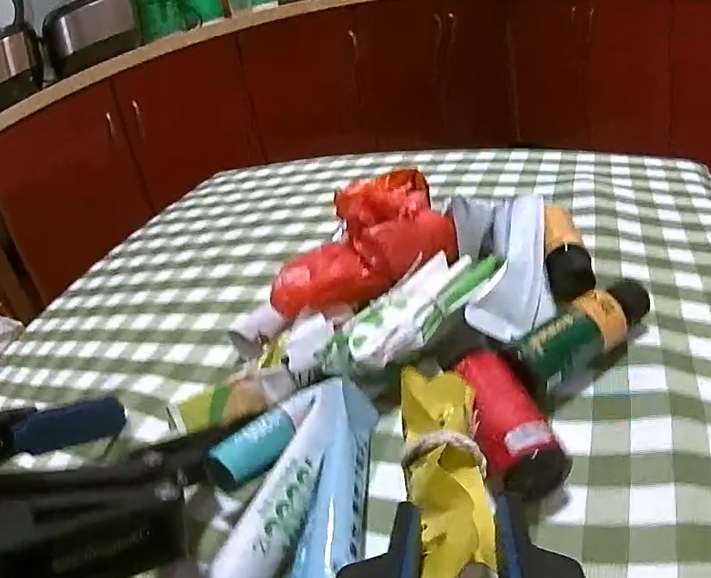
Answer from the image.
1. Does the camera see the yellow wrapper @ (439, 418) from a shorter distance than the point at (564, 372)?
Yes
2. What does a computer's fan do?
It moves air to keep the computer's parts cool.
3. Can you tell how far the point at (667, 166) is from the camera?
36.8cm
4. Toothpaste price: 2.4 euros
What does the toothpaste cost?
2.4 euros
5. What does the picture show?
A pile of tubes, bottles, wrappers and bags lies on a checkered tablecloth, with dark red cabinets behind it.
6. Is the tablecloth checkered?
Yes, it is.
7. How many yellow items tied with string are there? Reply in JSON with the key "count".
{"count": 1}
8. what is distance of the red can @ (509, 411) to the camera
15.5cm
